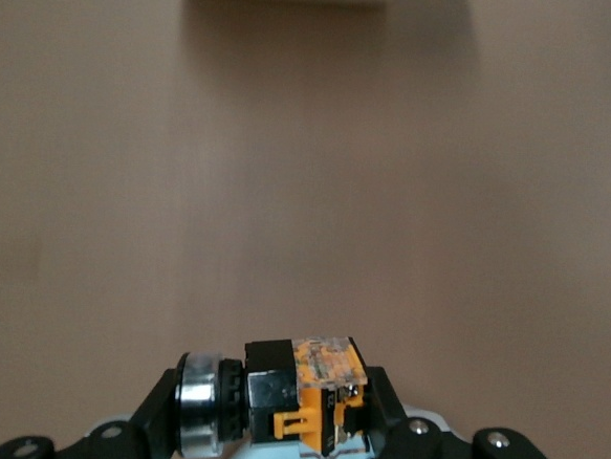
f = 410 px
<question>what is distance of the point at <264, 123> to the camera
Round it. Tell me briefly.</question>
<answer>Estimated at 30 cm.</answer>
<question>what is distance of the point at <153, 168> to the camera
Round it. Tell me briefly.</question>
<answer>Estimated at 28 cm.</answer>
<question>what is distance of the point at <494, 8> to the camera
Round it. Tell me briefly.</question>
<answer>Estimated at 38 cm.</answer>
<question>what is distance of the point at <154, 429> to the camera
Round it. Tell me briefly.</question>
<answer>Estimated at 12 cm.</answer>
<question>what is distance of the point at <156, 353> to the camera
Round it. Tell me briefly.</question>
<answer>Estimated at 24 cm.</answer>
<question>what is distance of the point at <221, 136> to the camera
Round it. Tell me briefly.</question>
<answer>Estimated at 29 cm.</answer>
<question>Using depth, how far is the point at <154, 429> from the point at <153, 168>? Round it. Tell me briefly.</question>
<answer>About 20 cm, straight-line.</answer>
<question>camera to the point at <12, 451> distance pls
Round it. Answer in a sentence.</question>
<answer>I'd estimate 10 cm.</answer>
